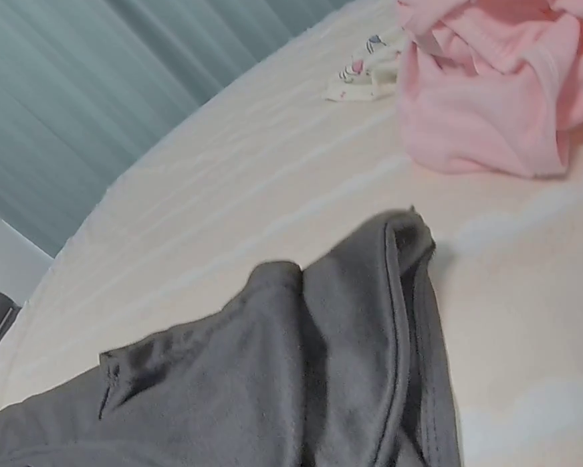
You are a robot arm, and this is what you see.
Prompt: Depth of the point at (x=119, y=24) from the viewer? Tell me briefly.
Response: Around 134.3 centimetres.

Prompt: Where along the depth axis is the point at (x=112, y=98), counting from the camera? Tell me briefly.
Response: That's 158.0 centimetres.

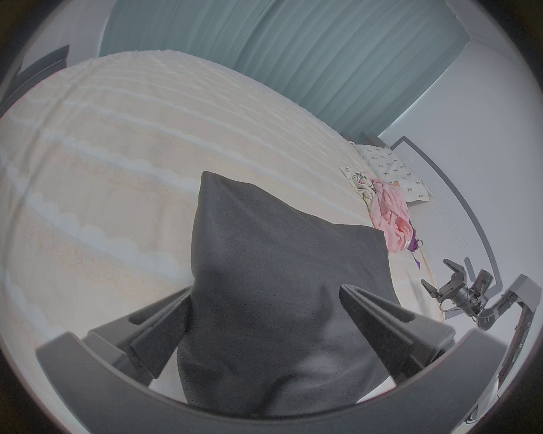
Prompt: Depth of the point at (x=142, y=144) from the viewer? Tell me briefly.
Response: Around 11.9 centimetres.

Prompt: Where along the depth axis is the point at (x=199, y=120), counting from the camera? Tell me briefly.
Response: That's 19.1 centimetres.

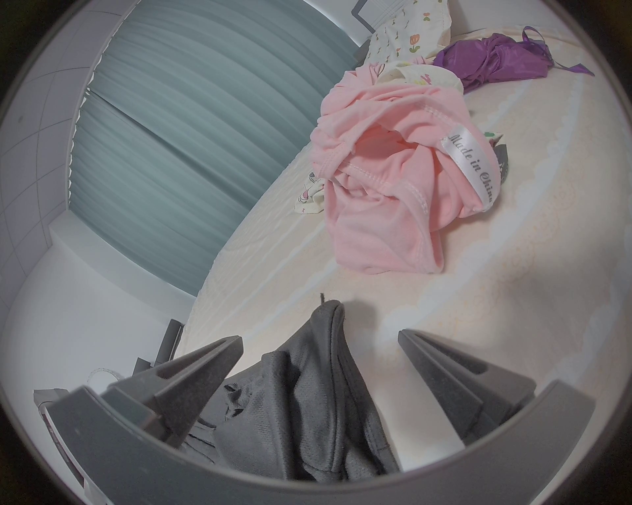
Prompt: Depth of the point at (x=423, y=163) from the viewer? Tell me briefly.
Response: Around 7.8 centimetres.

Prompt: Where along the depth axis is the point at (x=390, y=140), counting from the camera? Tell me briefly.
Response: That's 10.1 centimetres.

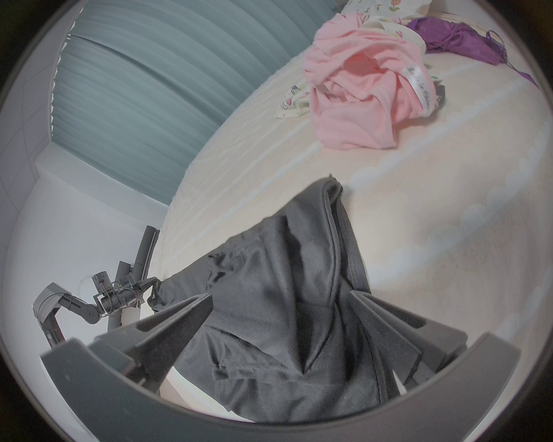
Prompt: Depth of the point at (x=251, y=224) from the viewer? Tell me briefly.
Response: Around 19.9 centimetres.

Prompt: Where along the depth axis is the point at (x=305, y=158), counting from the camera? Tell me briefly.
Response: That's 17.7 centimetres.

